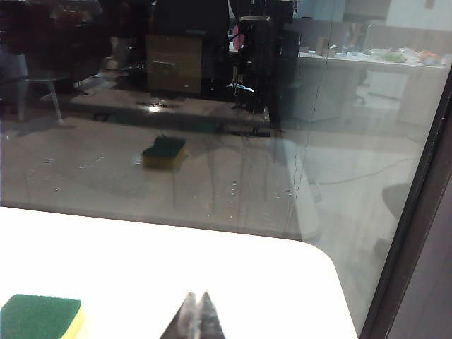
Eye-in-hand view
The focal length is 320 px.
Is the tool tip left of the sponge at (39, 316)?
no
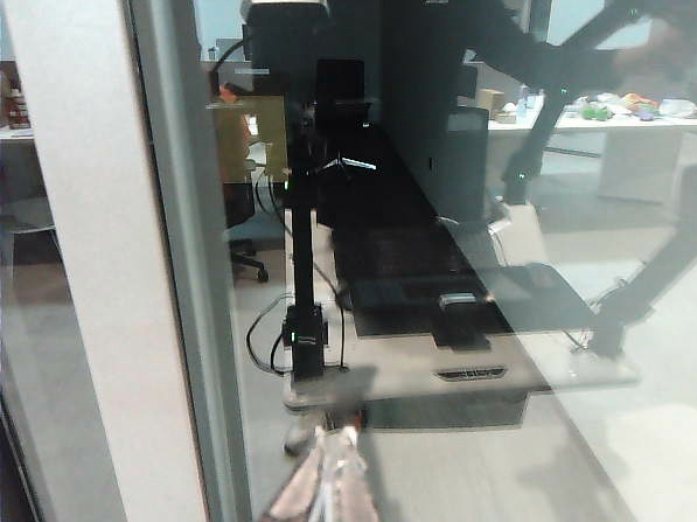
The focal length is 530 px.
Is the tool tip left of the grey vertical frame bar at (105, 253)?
no
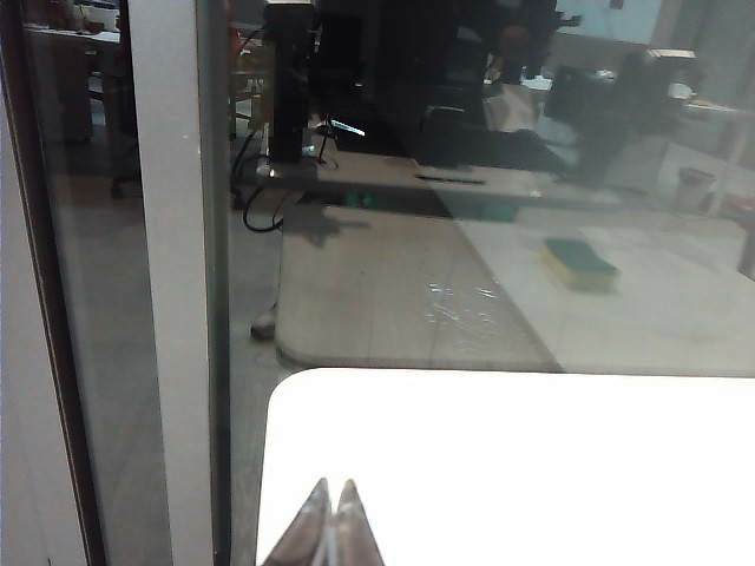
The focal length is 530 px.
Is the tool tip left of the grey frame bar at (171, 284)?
no
